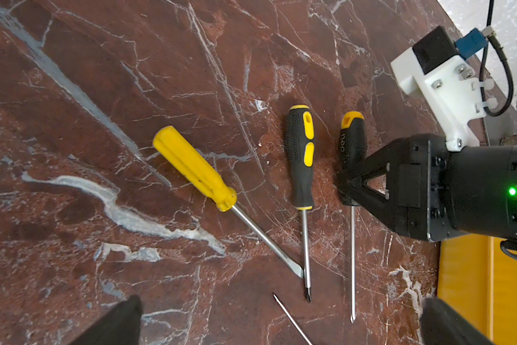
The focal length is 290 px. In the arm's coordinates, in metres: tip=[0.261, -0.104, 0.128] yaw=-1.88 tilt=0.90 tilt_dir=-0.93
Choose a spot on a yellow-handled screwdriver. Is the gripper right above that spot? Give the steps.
Yellow-handled screwdriver: pixel (299, 118)
Going straight down, the gripper lands at: (172, 268)
Gap right in the image ≈ 0.089 m
Gap up in the image ≈ 0.107 m
Image right, in the arm's axes = (cos(yaw), sin(yaw)) = (cos(-1.88), sin(-1.88)) = (-0.304, -0.953)
Image up, in the arm's axes = (-sin(yaw), cos(yaw)) = (0.953, -0.304)
Move = gap right · image right + gap up · image up = 0.089 · (-0.304, -0.953) + 0.107 · (0.953, -0.304) = (0.075, -0.117) m
New position = tip + move = (0.261, -0.104) + (0.075, -0.117) = (0.336, -0.221) m
Length of the move = √(0.075² + (-0.117)²) = 0.139 m
Lined up (within 0.02 m)? 0.139 ≥ 0.02, so no
